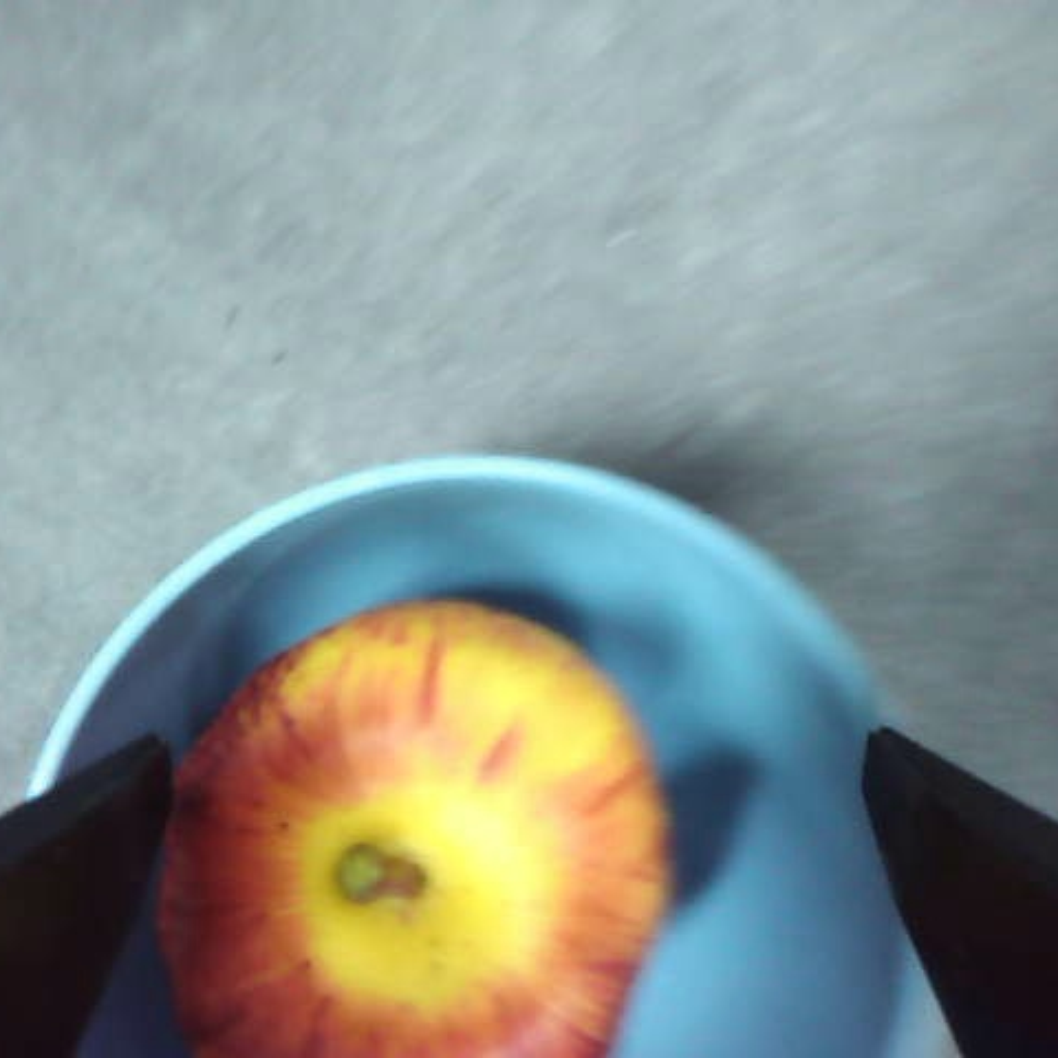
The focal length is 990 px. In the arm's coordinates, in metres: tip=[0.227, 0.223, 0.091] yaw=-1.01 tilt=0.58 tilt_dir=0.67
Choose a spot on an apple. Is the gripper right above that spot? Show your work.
Apple: at (415, 869)
Where the gripper would land: (525, 764)
Gap right in the picture: about -0.014 m
Gap up in the picture: about -0.013 m
Picture right, in the arm's axes = (cos(yaw), sin(yaw)) = (cos(-1.01), sin(-1.01)) = (0.532, -0.847)
Picture up, in the arm's axes = (-sin(yaw), cos(yaw)) = (0.847, 0.532)
Move = gap right * picture right + gap up * picture up = -0.014 * (0.532, -0.847) + (-0.013) * (0.847, 0.532) = (-0.018, 0.005) m
New position = tip + move = (0.227, 0.223) + (-0.018, 0.005) = (0.209, 0.228) m
Length of the move = sqrt((-0.018)^2 + 0.005^2) = 0.019 m
Lined up (within 0.02 m)? 0.019 < 0.02, so yes
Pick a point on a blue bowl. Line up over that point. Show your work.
Blue bowl: at (781, 957)
Where the gripper would land: (525, 764)
Gap right in the picture: about 0.039 m
Gap up in the picture: about -0.029 m
Picture right, in the arm's axes = (cos(yaw), sin(yaw)) = (cos(-1.01), sin(-1.01)) = (0.532, -0.847)
Picture up, in the arm's axes = (-sin(yaw), cos(yaw)) = (0.847, 0.532)
Move = gap right * picture right + gap up * picture up = 0.039 * (0.532, -0.847) + (-0.029) * (0.847, 0.532) = (-0.004, -0.048) m
New position = tip + move = (0.227, 0.223) + (-0.004, -0.048) = (0.223, 0.175) m
Length of the move = sqrt((-0.004)^2 + (-0.048)^2) = 0.048 m
Already lined up (within 0.02 m)? 0.048 >= 0.02, so no
